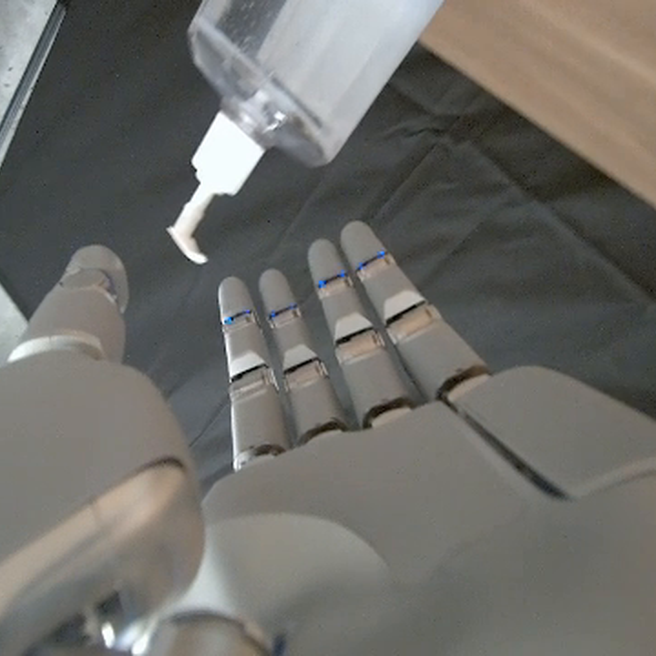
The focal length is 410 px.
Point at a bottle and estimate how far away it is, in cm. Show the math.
Location: (299, 57)
Opposite edges: (189, 41), (340, 146)
Span in the image = √((340 − 189)² + (146 − 41)²) = 184 px
Physical span ≈ 9.1 cm
Distance = focal length × physical span / span in the image = 410 × 9.1 / 184 = 20.3 cm
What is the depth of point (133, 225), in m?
0.771
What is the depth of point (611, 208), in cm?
45.7
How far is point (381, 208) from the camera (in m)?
0.566
